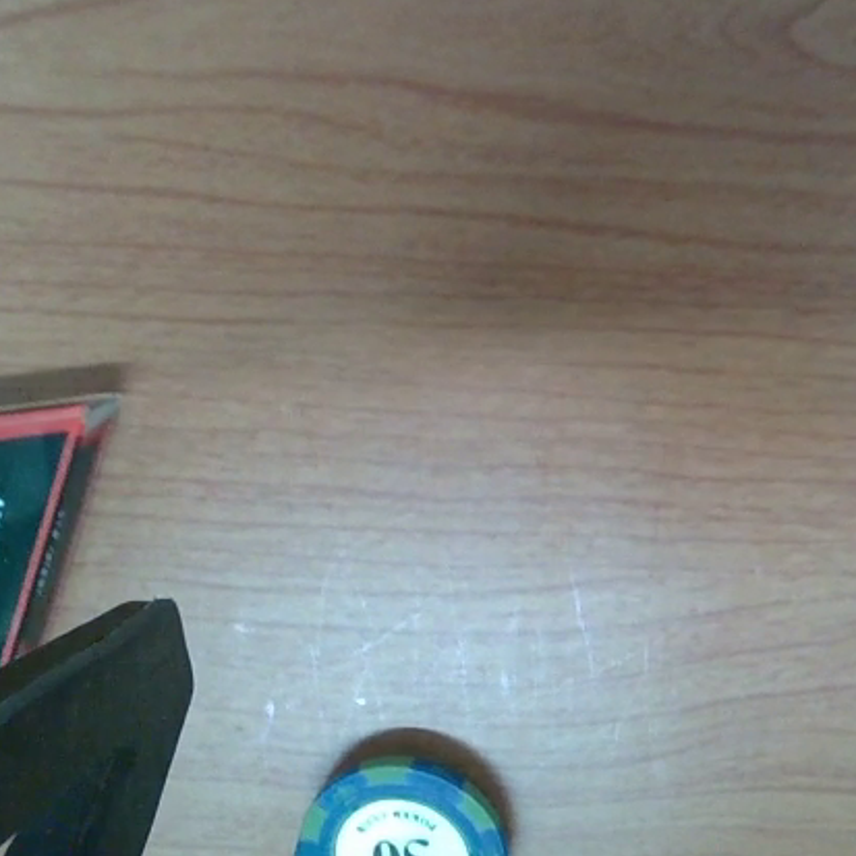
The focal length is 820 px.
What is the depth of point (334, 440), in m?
0.144
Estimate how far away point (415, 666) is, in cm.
15.1
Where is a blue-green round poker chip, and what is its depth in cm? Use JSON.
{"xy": [398, 807], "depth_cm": 14.9}
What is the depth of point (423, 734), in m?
0.153
